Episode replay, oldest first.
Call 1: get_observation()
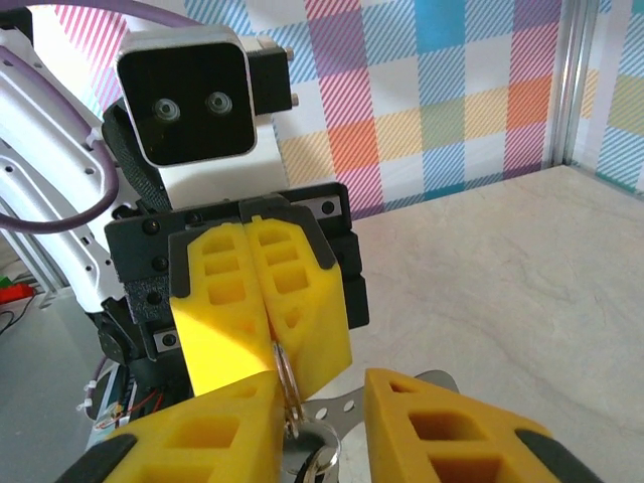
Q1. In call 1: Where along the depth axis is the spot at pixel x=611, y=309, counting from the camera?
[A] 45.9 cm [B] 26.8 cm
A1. A

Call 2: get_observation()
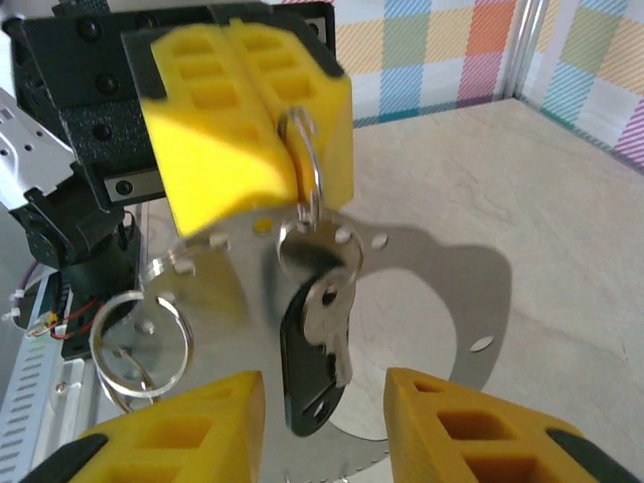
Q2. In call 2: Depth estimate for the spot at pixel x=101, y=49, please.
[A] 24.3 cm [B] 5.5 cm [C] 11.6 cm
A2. C

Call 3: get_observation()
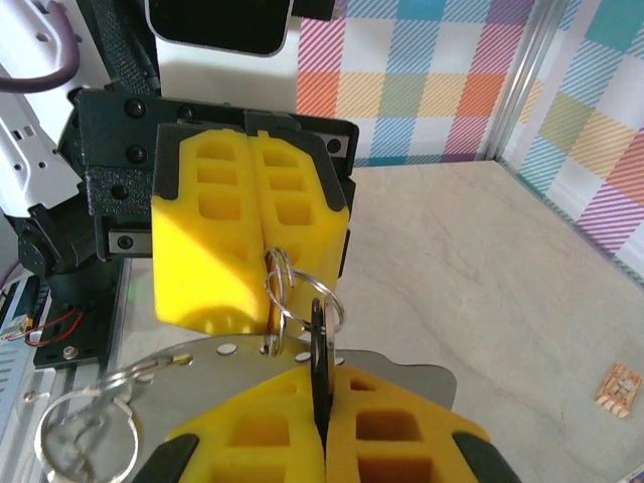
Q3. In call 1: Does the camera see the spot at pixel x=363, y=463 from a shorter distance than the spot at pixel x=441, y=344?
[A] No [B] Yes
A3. B

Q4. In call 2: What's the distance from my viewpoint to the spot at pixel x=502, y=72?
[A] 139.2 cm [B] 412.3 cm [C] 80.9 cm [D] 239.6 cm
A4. C

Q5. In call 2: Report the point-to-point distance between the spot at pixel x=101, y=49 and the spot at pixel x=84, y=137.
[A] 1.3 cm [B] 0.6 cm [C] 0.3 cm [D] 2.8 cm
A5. D

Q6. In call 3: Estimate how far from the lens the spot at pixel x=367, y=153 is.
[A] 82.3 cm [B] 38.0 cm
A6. A

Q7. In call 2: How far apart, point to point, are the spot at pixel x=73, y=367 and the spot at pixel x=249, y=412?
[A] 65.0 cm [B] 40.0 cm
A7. B

